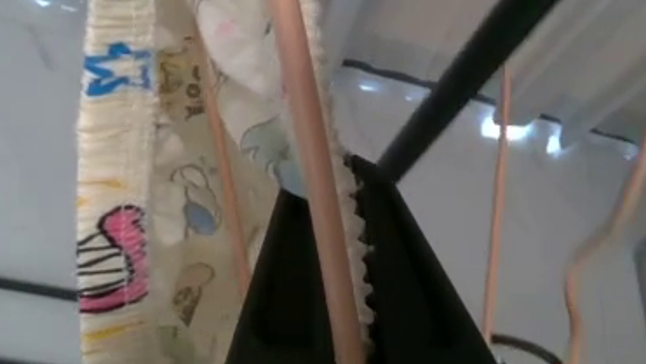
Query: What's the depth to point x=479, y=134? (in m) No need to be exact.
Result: 1.45 meters
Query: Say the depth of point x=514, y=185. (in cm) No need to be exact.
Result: 143 centimeters
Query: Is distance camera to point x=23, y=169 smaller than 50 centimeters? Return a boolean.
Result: false
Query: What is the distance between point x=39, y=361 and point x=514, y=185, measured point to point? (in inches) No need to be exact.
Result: 44 inches
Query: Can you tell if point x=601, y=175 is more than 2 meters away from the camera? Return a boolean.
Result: false
